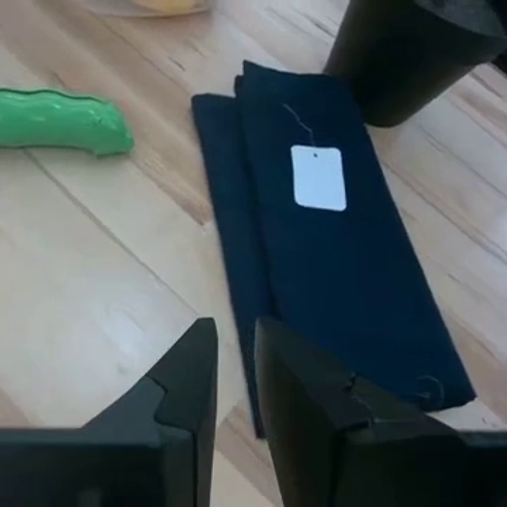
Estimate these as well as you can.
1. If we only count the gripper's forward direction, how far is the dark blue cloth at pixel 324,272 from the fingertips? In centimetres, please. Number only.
15.5
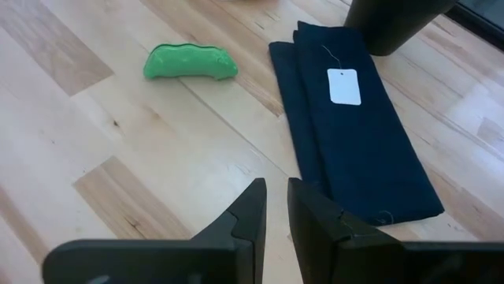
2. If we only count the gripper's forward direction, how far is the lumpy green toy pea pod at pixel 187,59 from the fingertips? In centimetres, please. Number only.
16.8
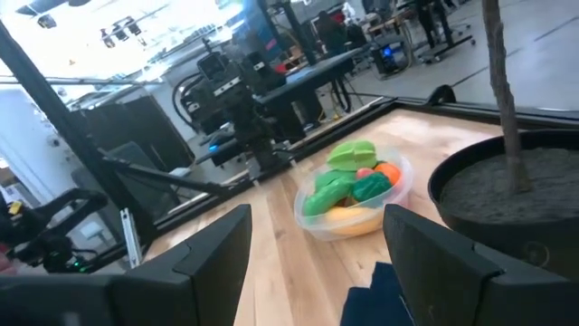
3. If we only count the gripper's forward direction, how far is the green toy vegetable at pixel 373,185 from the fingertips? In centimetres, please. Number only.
25.3
